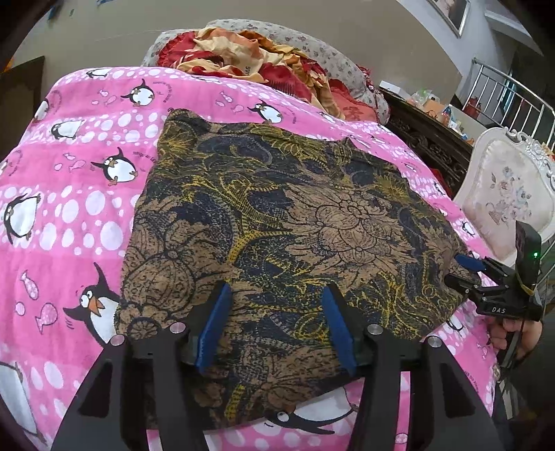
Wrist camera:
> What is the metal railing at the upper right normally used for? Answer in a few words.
Preventing falls
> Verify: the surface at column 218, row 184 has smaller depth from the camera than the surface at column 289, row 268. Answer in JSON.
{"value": false}
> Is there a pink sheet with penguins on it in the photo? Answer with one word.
Yes
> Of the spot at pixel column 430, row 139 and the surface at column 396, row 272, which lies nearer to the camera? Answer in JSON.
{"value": "surface at column 396, row 272"}
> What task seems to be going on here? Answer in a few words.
Folding or spreading a patterned cloth
